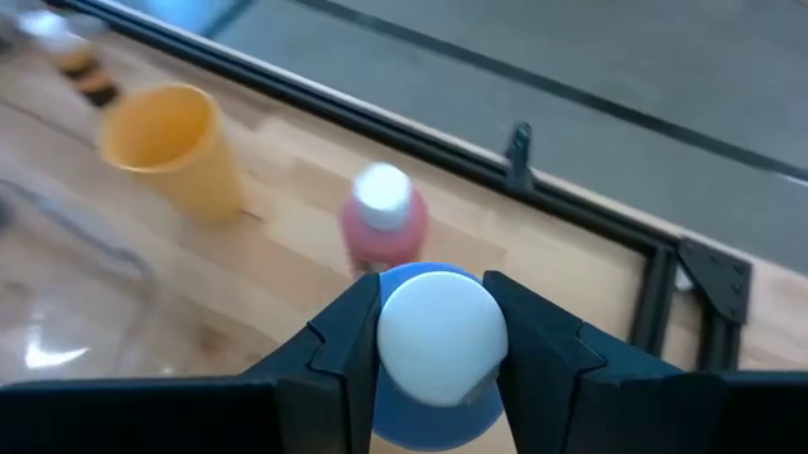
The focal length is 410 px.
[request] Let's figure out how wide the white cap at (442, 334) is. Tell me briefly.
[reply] Somewhere near 26 mm.
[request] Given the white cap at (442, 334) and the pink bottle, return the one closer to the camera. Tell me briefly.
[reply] Going with the white cap.
